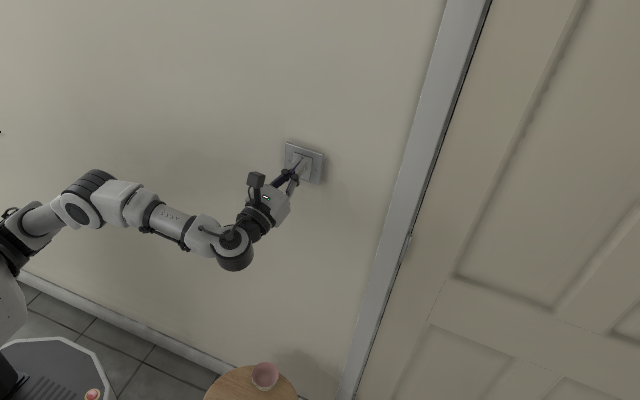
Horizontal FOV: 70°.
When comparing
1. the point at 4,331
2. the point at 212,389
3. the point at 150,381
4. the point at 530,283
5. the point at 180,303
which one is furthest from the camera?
the point at 150,381

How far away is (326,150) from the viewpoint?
934mm

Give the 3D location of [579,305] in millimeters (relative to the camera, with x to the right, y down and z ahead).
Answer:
(529, 215, 936)

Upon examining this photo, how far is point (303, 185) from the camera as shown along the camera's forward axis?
1.022 metres

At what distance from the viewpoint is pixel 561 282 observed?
3.043 ft

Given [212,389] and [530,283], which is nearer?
[530,283]

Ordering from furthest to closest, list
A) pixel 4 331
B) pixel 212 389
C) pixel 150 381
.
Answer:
pixel 150 381 → pixel 212 389 → pixel 4 331

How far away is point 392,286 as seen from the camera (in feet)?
3.899

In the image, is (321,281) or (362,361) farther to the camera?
(362,361)

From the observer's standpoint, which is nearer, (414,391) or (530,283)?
(530,283)

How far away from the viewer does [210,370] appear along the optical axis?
1852 mm

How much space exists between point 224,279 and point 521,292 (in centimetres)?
83.7

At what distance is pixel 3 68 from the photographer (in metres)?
1.174

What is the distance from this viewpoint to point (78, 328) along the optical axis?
192.7 cm

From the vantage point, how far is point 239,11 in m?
0.814

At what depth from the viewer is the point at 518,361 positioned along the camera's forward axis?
1.120m

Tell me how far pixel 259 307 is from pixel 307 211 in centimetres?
49.7

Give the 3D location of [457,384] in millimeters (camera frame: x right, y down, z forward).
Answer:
(385, 516, 1284)

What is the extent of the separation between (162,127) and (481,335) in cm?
91.1

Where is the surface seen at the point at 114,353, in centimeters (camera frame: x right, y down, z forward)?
(-83.5, 62.4, 186.4)

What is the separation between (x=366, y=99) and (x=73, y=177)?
39.03 inches

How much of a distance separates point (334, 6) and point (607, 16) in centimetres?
39.0

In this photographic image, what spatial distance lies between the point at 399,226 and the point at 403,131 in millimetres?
224
